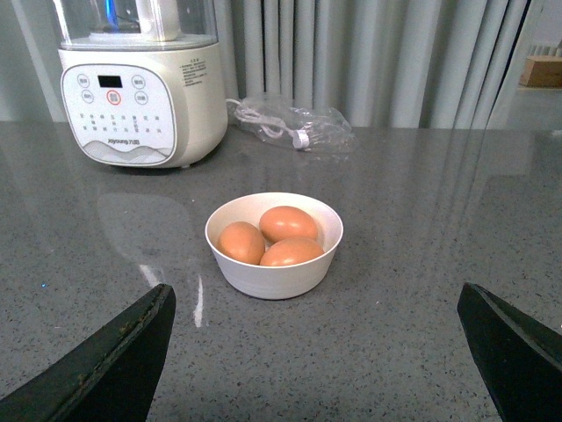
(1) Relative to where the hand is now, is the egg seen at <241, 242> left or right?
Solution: left
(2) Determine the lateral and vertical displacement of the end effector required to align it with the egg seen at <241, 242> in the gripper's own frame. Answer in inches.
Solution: left: 1.7; down: 3.8
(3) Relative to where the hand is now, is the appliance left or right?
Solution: left
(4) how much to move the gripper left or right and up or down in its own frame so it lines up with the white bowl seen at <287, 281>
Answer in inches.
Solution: left: 0.2; down: 4.3
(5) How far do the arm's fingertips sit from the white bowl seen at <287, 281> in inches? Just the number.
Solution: 6.7
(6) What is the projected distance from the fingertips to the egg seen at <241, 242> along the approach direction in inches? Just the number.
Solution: 6.5
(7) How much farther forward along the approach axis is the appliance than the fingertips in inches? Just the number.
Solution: 14.8
